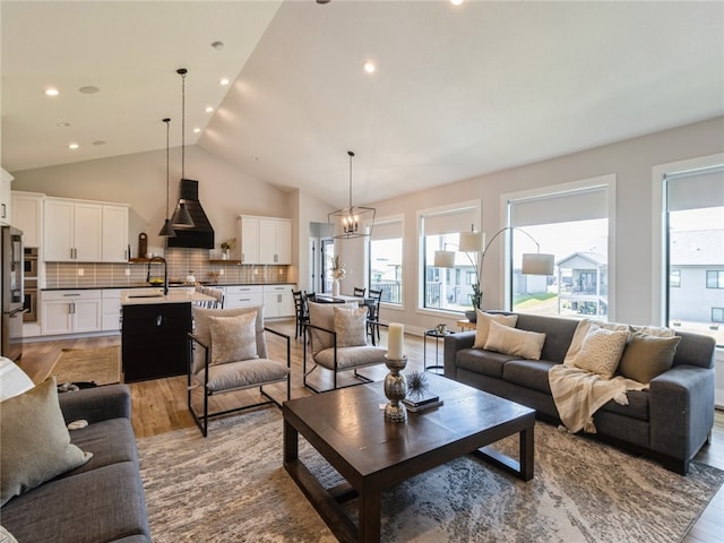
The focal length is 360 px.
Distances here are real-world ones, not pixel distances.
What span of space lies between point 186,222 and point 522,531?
4.32 meters

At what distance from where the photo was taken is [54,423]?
151 cm

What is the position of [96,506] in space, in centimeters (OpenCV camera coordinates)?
(-96, 85, 131)

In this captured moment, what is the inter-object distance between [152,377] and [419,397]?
338cm

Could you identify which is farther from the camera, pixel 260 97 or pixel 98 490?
pixel 260 97

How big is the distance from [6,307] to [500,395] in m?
5.76

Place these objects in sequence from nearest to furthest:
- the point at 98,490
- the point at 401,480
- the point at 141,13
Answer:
the point at 98,490
the point at 401,480
the point at 141,13

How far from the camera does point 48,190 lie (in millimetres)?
6637

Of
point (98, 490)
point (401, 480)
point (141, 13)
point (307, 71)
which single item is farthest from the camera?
point (307, 71)

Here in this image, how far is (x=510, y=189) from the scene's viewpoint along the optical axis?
5.37 meters

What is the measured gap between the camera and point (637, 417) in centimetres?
254

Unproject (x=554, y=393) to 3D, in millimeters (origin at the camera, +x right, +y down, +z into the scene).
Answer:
(1567, 988, 2947)

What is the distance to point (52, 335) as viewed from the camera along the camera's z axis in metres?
6.24

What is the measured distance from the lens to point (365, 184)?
24.1 ft

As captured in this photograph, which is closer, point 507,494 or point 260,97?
point 507,494

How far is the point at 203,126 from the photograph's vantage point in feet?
22.1

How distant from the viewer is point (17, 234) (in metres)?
4.90

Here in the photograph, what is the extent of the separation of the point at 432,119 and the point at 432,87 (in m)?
0.60

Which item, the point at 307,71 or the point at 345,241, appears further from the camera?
the point at 345,241

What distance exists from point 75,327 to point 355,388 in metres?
6.23

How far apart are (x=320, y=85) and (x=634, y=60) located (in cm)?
329

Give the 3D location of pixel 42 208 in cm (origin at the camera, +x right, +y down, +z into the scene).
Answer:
(-545, -107, 618)

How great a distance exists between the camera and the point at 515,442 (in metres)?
2.71
